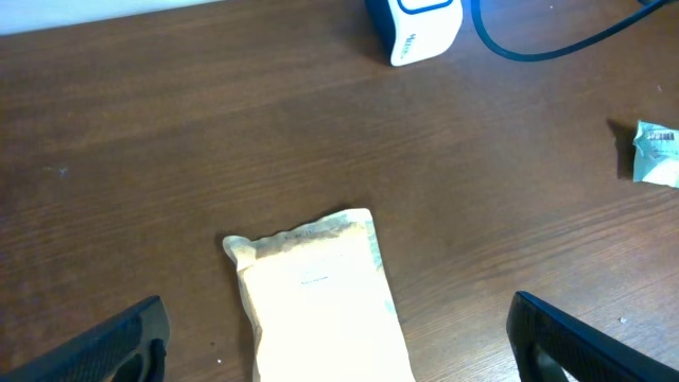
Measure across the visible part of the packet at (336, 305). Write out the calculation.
Real span: about 13.5 cm
Opposite edges: (253, 324), (389, 293)
Apparent span = sqrt((389 - 253)^2 + (324 - 293)^2) = 139 px
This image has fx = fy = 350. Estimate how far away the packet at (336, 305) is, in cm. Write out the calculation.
Depth = focal length * real span / apparent span = 350 * 13.5 / 139 = 34.0 cm
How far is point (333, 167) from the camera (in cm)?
38.5
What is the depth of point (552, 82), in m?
0.466
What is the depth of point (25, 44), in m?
0.368
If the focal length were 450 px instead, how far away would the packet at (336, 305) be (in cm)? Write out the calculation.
Depth = focal length * real span / apparent span = 450 * 13.5 / 139 = 43.7 cm
